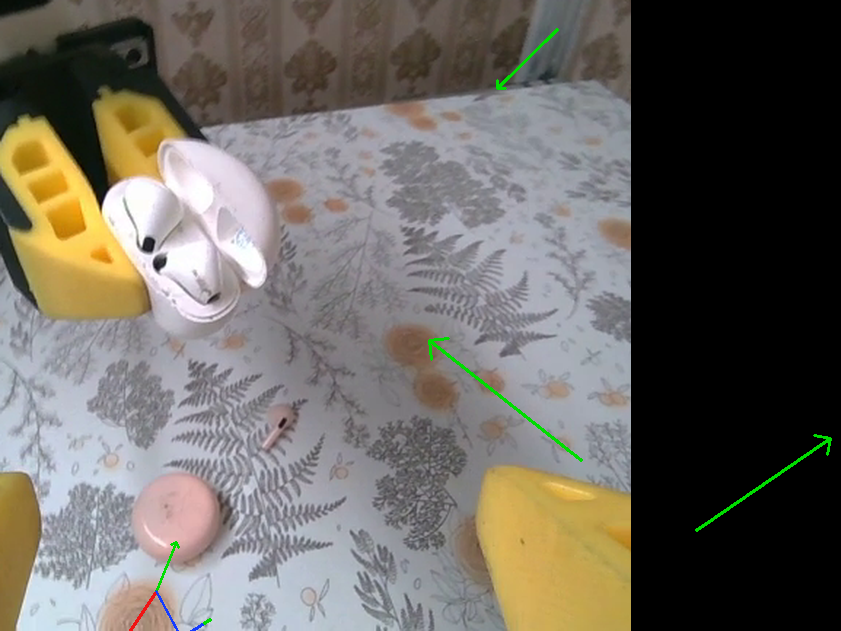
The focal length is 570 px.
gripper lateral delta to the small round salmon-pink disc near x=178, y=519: 0.04 m to the left.
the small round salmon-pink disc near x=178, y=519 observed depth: 0.31 m.
